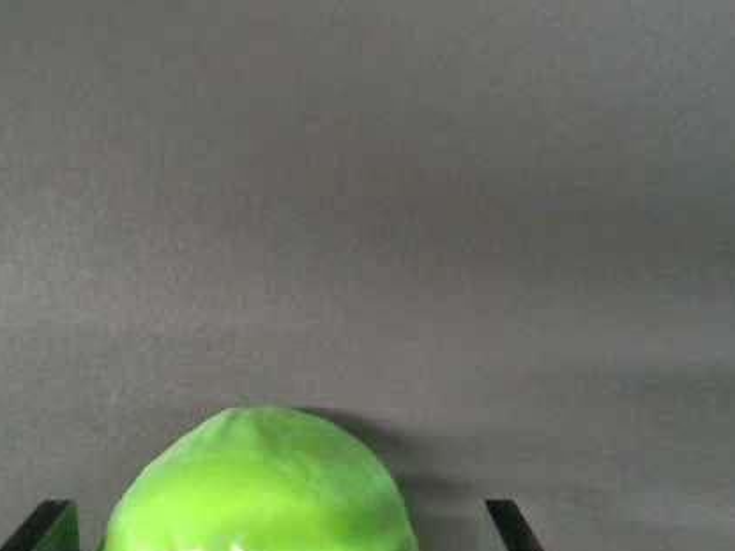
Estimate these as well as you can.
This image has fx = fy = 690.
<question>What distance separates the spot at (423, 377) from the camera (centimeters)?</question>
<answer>17.7</answer>
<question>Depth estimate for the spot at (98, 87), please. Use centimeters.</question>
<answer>17.4</answer>
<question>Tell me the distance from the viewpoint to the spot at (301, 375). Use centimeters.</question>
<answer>17.5</answer>
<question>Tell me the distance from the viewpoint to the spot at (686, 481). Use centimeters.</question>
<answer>18.0</answer>
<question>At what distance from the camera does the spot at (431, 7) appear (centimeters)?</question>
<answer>17.8</answer>
